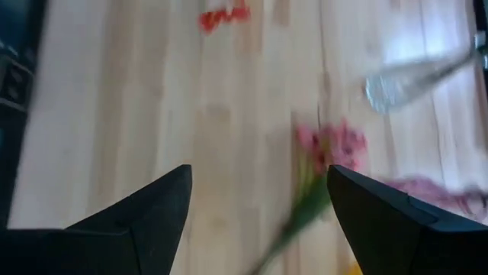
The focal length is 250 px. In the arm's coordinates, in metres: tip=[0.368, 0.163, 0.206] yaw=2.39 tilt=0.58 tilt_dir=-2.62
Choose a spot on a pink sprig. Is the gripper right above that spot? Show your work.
Pink sprig: at (331, 149)
Where the gripper would land: (218, 181)
Offset right in the picture ≈ 0.123 m
Offset up in the picture ≈ 0.037 m
Picture right, in the arm's axes = (cos(yaw), sin(yaw)) = (cos(2.39), sin(2.39)) = (-0.731, 0.683)
Picture up, in the arm's axes = (-sin(yaw), cos(yaw)) = (-0.683, -0.731)
Move = offset right × picture right + offset up × picture up = 0.123 × (-0.731, 0.683) + 0.037 × (-0.683, -0.731) = (-0.115, 0.057) m
New position = tip + move = (0.368, 0.163) + (-0.115, 0.057) = (0.253, 0.220) m
Distance to move = √((-0.115)² + 0.057²) = 0.128 m
Lined up (within 0.02 m)? 0.128 ≥ 0.02, so no
